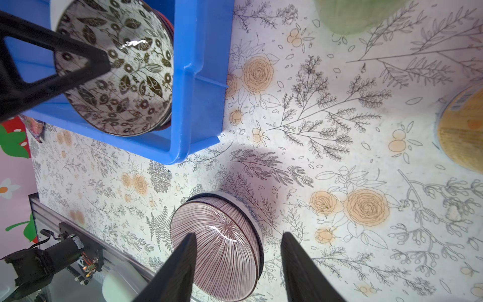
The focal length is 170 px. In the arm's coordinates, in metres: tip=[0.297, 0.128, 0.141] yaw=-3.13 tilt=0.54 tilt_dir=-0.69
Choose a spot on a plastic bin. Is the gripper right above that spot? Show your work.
Plastic bin: at (202, 18)
Where the gripper would land: (280, 176)
Offset right in the image: about -0.042 m
Offset up in the image: about 0.134 m
Image right, in the arm's axes = (cos(yaw), sin(yaw)) = (cos(-3.13), sin(-3.13)) = (-1.000, -0.012)
Image up, in the arm's axes = (-sin(yaw), cos(yaw)) = (0.012, -1.000)
Move = offset right * image right + offset up * image up = -0.042 * (-1.000, -0.012) + 0.134 * (0.012, -1.000) = (0.044, -0.133) m
Target = tip + move = (0.297, 0.128) + (0.044, -0.133) = (0.341, -0.005) m
Length of the move = sqrt(0.044^2 + (-0.133)^2) = 0.140 m
Lined up (within 0.02 m)? 0.140 >= 0.02, so no
